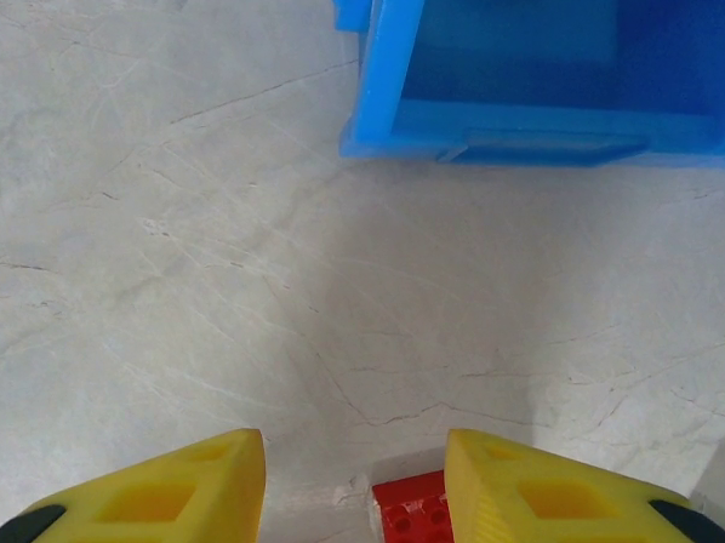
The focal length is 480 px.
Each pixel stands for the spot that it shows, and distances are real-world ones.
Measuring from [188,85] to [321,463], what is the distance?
0.580 ft

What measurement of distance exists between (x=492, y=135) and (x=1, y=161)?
0.192m

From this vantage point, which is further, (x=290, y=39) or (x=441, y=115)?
(x=290, y=39)

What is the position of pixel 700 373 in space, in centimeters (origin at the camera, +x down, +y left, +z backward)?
(5.5, -18.0, -25.5)

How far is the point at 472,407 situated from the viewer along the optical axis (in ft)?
0.756

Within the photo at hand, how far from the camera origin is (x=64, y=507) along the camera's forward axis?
0.062 meters

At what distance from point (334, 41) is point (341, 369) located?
0.146 metres

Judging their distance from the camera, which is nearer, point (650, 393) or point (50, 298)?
point (50, 298)

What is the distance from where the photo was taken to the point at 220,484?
67 mm

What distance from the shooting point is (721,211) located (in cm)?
25.2

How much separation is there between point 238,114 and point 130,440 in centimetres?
14.8

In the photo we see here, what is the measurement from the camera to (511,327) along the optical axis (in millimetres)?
232

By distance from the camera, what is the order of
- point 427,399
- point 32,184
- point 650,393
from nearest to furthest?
point 32,184 → point 427,399 → point 650,393

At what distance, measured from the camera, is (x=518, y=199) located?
0.754ft

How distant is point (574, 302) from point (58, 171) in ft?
0.791

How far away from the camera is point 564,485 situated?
70mm

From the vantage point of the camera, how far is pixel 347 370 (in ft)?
0.714

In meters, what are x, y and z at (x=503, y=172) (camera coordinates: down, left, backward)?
(-0.047, -0.067, -0.228)

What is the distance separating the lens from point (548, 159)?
0.202 meters

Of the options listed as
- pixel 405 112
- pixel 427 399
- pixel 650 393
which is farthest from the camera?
pixel 650 393

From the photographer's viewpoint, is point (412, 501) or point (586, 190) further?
point (586, 190)

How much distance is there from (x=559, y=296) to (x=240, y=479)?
0.658 ft

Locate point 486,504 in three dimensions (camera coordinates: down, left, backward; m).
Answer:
(0.033, -0.018, -0.067)
